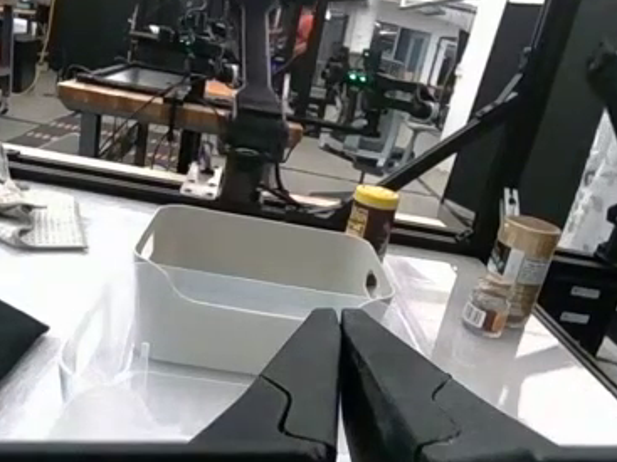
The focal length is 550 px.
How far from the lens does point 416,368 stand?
0.253 feet

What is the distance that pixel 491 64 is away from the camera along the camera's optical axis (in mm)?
2952

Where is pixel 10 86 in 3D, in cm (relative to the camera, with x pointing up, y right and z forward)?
(101.8, -209.9, 377.5)

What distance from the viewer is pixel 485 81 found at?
2989 mm

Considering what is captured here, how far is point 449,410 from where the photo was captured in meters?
0.065

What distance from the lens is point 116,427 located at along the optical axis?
0.331 m

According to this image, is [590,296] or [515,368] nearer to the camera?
[515,368]

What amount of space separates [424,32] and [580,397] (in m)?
3.810

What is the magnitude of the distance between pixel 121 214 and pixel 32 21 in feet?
12.752

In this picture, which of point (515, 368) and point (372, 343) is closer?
point (372, 343)

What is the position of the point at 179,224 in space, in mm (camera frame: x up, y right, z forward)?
(6, -117, 491)

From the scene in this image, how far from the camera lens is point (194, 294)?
1.282ft

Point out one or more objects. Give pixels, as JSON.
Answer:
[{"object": "grey tray", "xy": [254, 278]}]

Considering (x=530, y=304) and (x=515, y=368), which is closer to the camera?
(x=515, y=368)

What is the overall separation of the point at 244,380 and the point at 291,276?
0.470 ft

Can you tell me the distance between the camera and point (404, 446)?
65mm

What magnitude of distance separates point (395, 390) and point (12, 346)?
0.365 m

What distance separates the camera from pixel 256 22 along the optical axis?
72.6 cm
